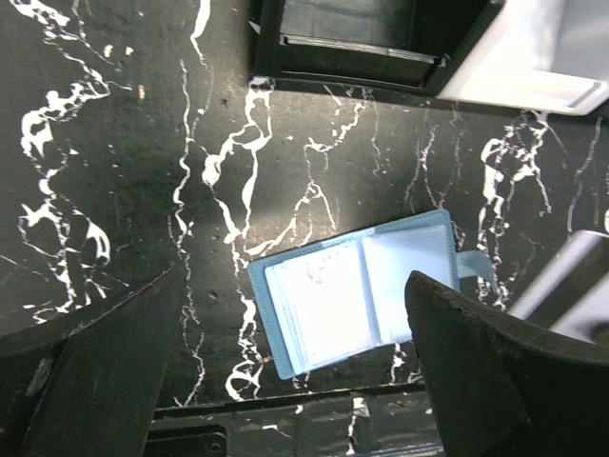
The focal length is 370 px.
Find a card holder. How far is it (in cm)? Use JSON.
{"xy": [330, 294], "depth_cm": 28.4}
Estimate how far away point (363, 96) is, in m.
0.261
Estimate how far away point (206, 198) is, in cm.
25.5
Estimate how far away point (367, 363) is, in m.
0.317
